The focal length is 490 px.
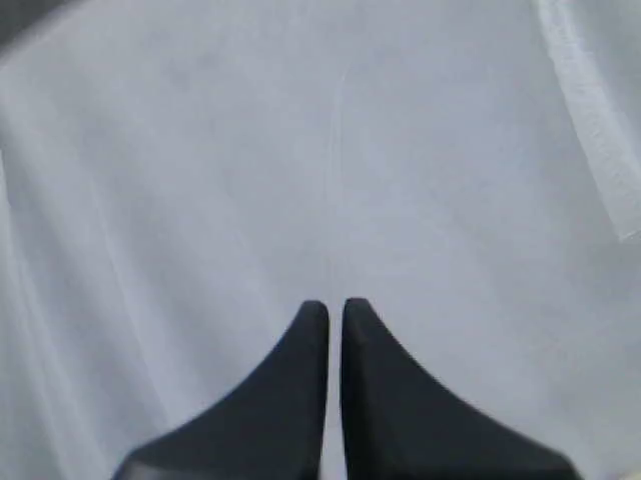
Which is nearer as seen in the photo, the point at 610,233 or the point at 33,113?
the point at 610,233

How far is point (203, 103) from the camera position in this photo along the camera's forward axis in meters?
0.748

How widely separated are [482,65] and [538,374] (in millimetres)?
431

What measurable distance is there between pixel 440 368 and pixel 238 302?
0.989ft

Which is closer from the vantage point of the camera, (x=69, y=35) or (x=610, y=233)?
(x=610, y=233)

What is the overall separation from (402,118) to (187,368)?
48.6 cm

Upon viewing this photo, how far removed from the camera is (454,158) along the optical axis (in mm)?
703

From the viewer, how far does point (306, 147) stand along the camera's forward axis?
728mm

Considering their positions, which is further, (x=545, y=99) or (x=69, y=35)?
(x=69, y=35)

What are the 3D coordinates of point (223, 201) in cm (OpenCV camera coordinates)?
(-14.3, -2.8, 73.8)

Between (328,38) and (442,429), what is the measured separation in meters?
0.729

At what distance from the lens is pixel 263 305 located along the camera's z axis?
728mm

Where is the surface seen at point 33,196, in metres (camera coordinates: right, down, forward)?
(-0.433, -0.036, 0.754)

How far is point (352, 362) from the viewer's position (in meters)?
0.092

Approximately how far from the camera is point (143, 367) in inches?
29.06

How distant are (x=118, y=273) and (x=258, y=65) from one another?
0.376 m

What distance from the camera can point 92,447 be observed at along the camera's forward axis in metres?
0.703

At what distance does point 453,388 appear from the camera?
0.680 meters

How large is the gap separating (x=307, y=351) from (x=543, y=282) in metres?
0.663

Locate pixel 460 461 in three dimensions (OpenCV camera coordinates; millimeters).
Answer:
(15, 26, 54)

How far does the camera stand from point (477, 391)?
67.6 centimetres
